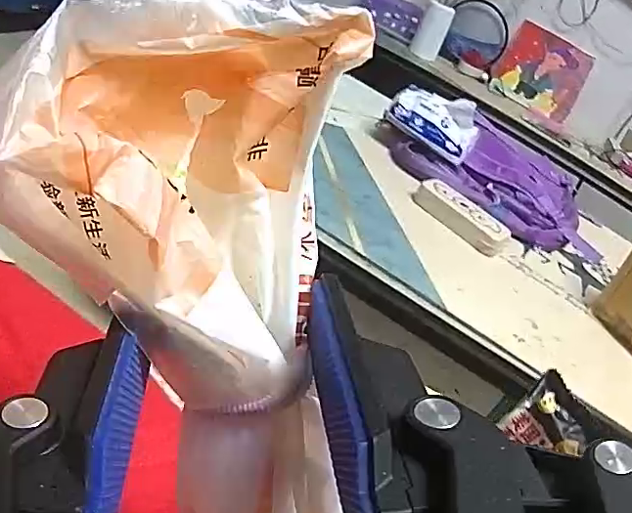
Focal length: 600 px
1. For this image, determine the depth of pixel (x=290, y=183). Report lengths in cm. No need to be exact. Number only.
11
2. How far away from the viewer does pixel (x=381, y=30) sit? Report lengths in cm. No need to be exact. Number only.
202
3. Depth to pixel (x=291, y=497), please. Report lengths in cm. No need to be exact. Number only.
11
